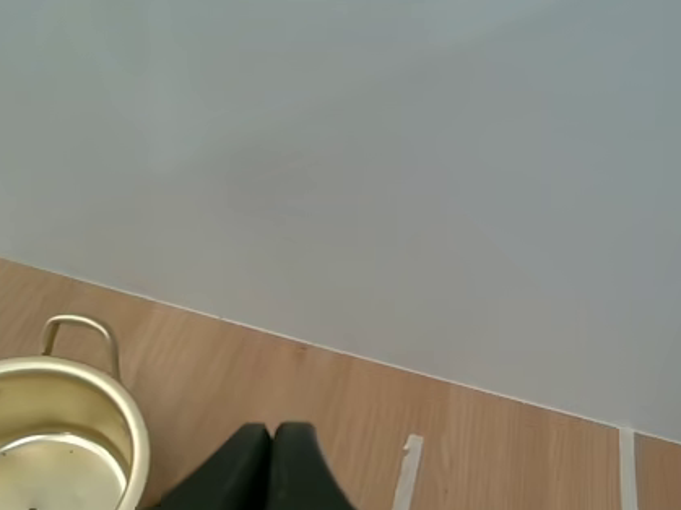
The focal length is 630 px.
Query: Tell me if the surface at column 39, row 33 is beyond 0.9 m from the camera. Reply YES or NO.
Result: NO
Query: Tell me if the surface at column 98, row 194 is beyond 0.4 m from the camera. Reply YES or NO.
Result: YES
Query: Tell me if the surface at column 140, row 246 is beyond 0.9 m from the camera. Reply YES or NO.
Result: NO
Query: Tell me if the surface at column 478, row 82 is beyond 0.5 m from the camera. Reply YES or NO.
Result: NO
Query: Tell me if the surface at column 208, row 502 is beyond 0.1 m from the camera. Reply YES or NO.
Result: NO
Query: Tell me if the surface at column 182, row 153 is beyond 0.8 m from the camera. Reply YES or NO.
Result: NO
